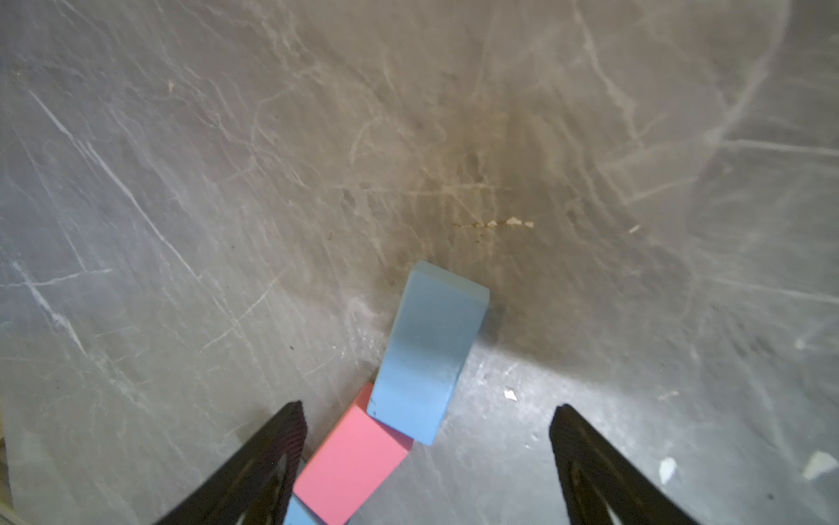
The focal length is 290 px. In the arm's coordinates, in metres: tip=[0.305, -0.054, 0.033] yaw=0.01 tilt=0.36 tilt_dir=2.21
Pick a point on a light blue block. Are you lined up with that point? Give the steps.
Light blue block: pixel (429, 350)
Spot straight below the gripper: (430, 392)
Gap right in the image ≈ -0.001 m
Gap up in the image ≈ 0.016 m
Image right, in the arm's axes = (cos(yaw), sin(yaw)) = (cos(0.01), sin(0.01)) = (1.000, 0.010)
Image up, in the arm's axes = (-sin(yaw), cos(yaw)) = (-0.010, 1.000)
Move = gap right × image right + gap up × image up = -0.001 × (1.000, 0.010) + 0.016 × (-0.010, 1.000) = (-0.001, 0.016) m
Goal = tip + move = (0.305, -0.054) + (-0.001, 0.016) = (0.304, -0.038) m
Distance to move = √((-0.001)² + 0.016²) = 0.016 m
Lined up (within 0.02 m)? 0.016 < 0.02, so yes
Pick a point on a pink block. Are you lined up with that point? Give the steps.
Pink block: pixel (349, 468)
Spot straight below the gripper: (430, 392)
Gap right in the image ≈ -0.036 m
Gap up in the image ≈ -0.041 m
Image right, in the arm's axes = (cos(yaw), sin(yaw)) = (cos(0.01), sin(0.01)) = (1.000, 0.010)
Image up, in the arm's axes = (-sin(yaw), cos(yaw)) = (-0.010, 1.000)
Move = gap right × image right + gap up × image up = -0.036 × (1.000, 0.010) + (-0.041) × (-0.010, 1.000) = (-0.036, -0.041) m
Goal = tip + move = (0.305, -0.054) + (-0.036, -0.041) = (0.269, -0.095) m
Distance to move = √((-0.036)² + (-0.041)²) = 0.055 m
Lined up (within 0.02 m)? 0.055 ≥ 0.02, so no
